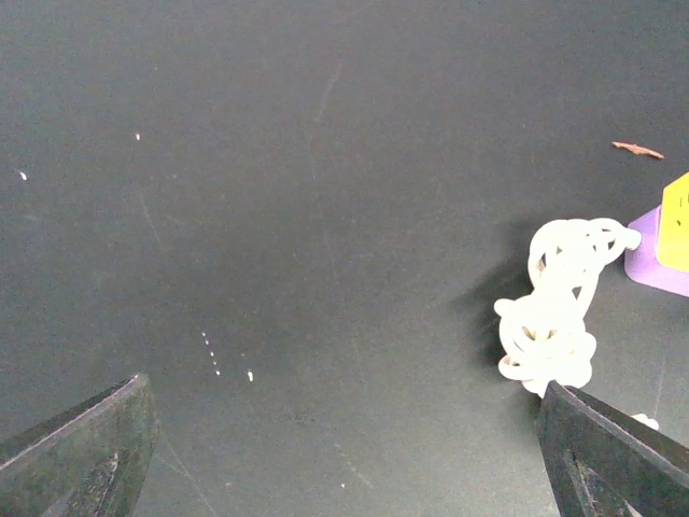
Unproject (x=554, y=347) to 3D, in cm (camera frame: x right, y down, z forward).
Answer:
(11.9, 4.9, 23.8)

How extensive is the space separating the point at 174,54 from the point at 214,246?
0.599 feet

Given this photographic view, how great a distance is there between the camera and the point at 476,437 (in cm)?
25.5

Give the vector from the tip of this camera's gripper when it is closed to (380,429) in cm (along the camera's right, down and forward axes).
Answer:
(2.1, 6.9, 15.9)

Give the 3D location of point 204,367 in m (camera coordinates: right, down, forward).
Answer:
(-0.089, 0.067, 0.264)

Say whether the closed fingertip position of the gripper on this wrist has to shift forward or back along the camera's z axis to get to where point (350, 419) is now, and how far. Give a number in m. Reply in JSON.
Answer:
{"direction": "forward", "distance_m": 0.161}

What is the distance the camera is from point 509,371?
0.814 feet

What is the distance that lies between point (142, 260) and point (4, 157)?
0.14m

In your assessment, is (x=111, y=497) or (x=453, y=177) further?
(x=453, y=177)

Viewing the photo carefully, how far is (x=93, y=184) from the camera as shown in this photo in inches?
12.08

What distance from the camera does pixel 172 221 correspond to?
29.8 centimetres

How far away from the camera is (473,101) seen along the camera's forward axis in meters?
0.34

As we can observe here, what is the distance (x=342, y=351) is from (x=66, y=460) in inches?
8.24

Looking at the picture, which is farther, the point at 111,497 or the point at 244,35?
the point at 244,35

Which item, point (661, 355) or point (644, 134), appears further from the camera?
point (644, 134)

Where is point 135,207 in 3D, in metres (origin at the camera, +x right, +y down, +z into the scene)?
(-0.151, -0.039, 0.301)

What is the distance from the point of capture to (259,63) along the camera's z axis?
352 millimetres

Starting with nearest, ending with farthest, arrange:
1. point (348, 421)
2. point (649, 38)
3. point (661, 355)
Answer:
point (348, 421) → point (661, 355) → point (649, 38)

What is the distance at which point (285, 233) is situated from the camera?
298 millimetres

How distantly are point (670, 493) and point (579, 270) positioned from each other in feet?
0.75

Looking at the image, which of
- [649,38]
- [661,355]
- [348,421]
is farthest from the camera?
[649,38]

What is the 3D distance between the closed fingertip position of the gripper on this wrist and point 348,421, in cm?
17.3

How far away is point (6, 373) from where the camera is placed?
25.9 centimetres

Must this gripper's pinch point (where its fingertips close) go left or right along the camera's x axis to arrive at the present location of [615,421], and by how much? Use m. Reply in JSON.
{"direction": "right", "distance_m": 0.048}

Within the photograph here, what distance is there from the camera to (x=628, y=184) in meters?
0.32

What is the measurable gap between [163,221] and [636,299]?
0.34 m

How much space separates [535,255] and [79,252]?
1.008 feet
